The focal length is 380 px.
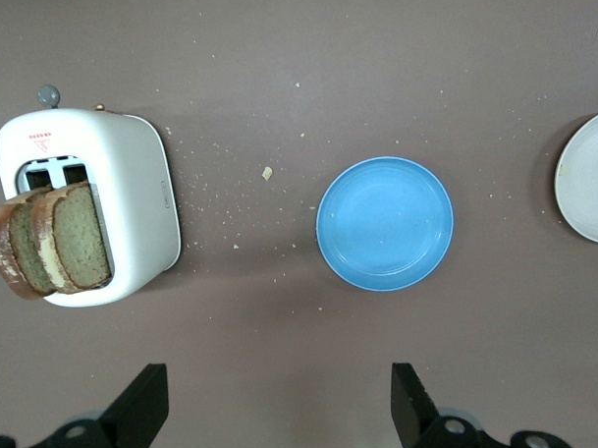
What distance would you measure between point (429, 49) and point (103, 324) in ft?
2.12

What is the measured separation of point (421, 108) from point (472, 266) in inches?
9.91

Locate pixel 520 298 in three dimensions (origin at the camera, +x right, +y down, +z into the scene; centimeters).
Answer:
(34.8, 11.6, 58.7)

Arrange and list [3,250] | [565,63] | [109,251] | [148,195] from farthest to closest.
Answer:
[565,63]
[148,195]
[109,251]
[3,250]

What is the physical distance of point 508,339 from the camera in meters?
0.60

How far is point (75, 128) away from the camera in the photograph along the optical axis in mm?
400

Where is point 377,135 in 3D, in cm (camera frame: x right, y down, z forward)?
(11.4, -12.8, 54.8)

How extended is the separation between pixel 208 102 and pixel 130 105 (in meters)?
0.11

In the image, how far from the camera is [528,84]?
20.81 inches

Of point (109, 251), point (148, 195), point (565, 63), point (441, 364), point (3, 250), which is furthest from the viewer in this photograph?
point (441, 364)

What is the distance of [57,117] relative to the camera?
0.40m

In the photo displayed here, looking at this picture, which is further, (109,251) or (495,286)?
(495,286)

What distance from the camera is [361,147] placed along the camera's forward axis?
0.55 m

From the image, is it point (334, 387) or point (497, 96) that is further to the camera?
point (334, 387)

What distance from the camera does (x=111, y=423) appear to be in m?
0.11

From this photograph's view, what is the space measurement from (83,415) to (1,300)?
23.4 cm

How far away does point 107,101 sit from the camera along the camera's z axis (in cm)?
54.9

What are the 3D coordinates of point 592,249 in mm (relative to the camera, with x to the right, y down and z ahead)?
(448, 38, 568)

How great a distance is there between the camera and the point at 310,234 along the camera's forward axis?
578 mm

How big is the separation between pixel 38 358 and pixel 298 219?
0.49 metres

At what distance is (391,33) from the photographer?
0.52 m

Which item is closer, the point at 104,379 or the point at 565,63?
the point at 565,63

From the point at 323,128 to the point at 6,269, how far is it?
1.332 ft
